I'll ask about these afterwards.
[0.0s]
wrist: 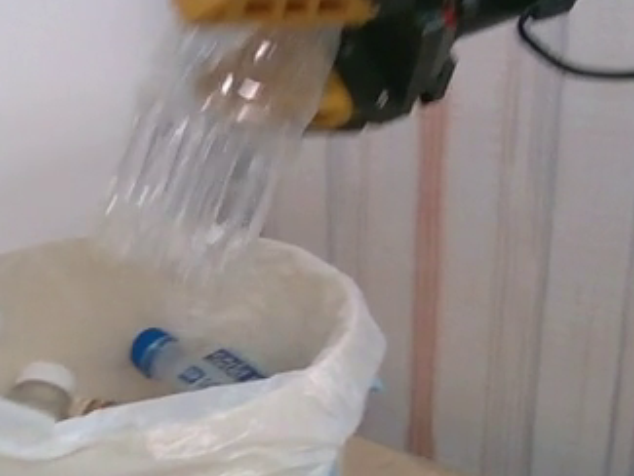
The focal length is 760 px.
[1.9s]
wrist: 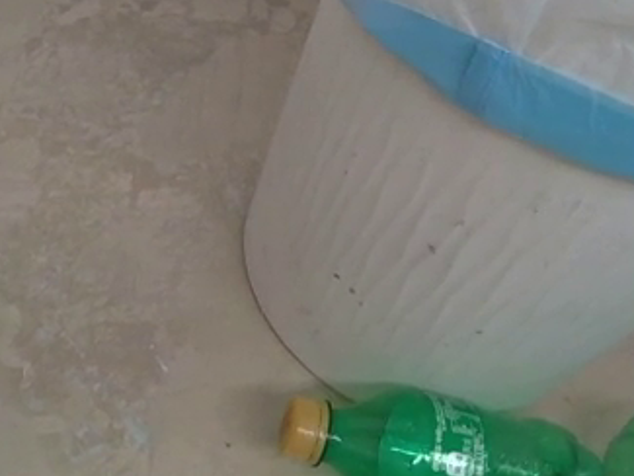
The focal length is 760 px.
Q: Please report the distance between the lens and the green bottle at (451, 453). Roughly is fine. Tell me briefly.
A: Around 0.37 m.
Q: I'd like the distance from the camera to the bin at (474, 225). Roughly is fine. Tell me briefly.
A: Depth: 0.31 m.
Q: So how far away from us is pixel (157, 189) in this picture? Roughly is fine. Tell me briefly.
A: About 0.48 m from the camera.
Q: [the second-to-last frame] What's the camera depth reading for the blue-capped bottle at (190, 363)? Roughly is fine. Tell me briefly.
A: 0.48 m, roughly.
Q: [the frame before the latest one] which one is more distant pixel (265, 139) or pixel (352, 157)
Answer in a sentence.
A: That's pixel (352, 157).
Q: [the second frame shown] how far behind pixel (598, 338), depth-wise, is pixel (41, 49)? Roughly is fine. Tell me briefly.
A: 0.16 m, approximately.
